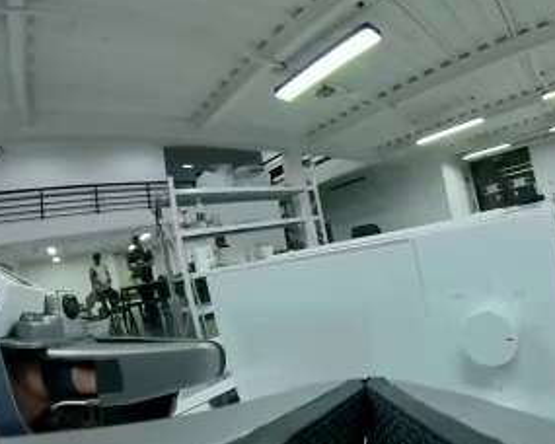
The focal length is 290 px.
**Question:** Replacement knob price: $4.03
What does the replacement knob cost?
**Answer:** The replacement knob costs $4.03.

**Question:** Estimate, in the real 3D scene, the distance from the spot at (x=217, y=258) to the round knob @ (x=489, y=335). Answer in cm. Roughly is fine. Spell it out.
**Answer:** three hundred thirty-five centimetres

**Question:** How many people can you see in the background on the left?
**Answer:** Two people

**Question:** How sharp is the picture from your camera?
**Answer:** The image is rather soft and blurry, with little fine detail.

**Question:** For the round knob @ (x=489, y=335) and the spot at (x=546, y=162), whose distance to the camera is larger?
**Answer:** the spot at (x=546, y=162)

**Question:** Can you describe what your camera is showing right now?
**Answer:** I see a tilted view of a large, mostly white indoor space with a white panel bearing a round knob in front, metal shelves behind it, people near a table on the left, and long lights on the ceiling.

